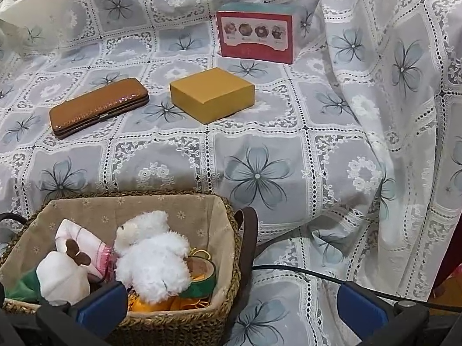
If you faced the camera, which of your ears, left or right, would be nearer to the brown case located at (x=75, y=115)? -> Right.
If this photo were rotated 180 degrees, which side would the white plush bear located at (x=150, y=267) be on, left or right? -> Right.
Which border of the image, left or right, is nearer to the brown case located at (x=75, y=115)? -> Left.
